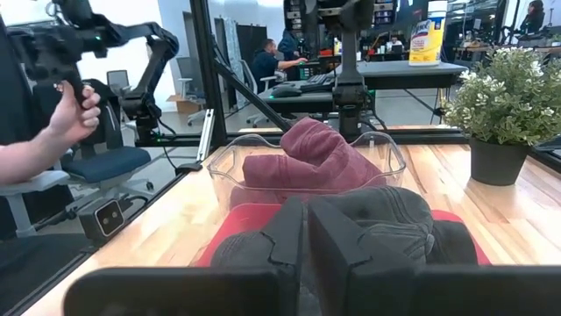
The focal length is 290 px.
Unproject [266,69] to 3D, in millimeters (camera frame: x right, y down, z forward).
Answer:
(-130, -947, 3001)

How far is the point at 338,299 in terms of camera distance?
0.072 meters

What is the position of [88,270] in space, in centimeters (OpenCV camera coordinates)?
(-25.3, 14.7, 37.2)

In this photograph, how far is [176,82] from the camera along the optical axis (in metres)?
3.674

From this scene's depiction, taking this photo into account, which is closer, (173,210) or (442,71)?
(173,210)

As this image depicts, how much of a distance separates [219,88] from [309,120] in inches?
14.44

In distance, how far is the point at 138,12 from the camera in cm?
353.5

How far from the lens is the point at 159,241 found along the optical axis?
418 millimetres

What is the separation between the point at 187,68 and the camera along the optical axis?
3631 millimetres

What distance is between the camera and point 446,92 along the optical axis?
3.072ft

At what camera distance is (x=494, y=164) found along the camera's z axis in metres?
0.464

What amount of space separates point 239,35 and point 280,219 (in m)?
3.961

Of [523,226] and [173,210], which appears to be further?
[173,210]

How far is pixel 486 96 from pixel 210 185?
19.49 inches

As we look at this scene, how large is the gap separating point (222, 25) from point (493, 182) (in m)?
3.639

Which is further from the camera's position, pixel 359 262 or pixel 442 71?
pixel 442 71

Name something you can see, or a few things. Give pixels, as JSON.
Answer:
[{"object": "dark hat", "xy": [368, 219]}]

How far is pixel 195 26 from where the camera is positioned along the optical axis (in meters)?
0.672
